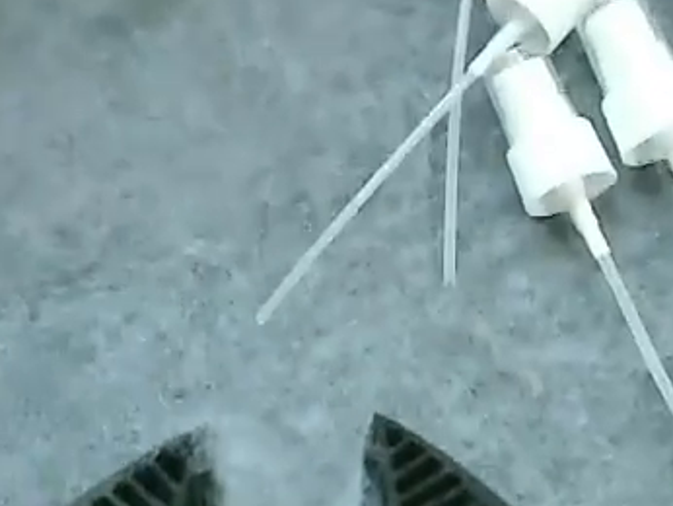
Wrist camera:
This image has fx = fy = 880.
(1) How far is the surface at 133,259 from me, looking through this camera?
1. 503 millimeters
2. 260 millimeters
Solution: 2. 260 millimeters
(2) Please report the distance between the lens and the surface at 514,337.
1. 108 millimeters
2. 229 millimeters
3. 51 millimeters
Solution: 2. 229 millimeters
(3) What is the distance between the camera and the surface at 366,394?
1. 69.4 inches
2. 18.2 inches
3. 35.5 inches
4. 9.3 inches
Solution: 4. 9.3 inches
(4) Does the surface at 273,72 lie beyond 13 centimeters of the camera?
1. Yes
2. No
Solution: 1. Yes
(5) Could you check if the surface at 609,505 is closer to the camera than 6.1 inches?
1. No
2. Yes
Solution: 1. No
